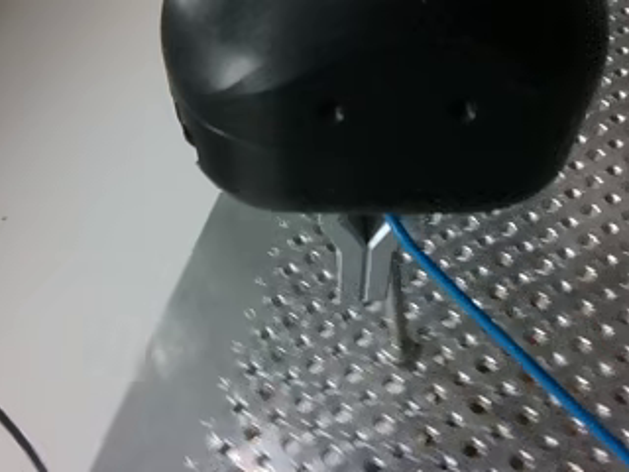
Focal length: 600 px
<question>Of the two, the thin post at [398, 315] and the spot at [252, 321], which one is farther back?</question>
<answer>the spot at [252, 321]</answer>
